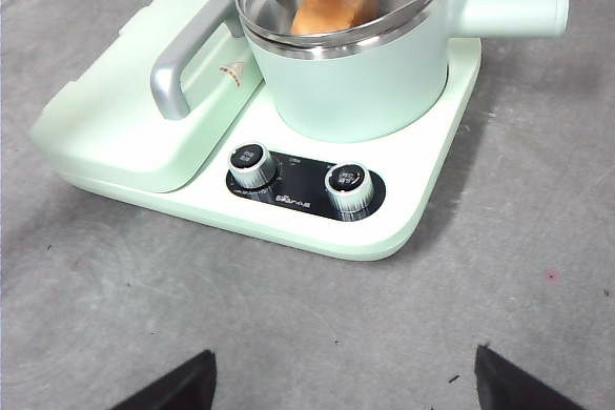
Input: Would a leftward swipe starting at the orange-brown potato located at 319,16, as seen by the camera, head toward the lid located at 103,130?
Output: yes
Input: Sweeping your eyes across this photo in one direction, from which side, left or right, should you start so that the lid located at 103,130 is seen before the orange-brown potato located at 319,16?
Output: left
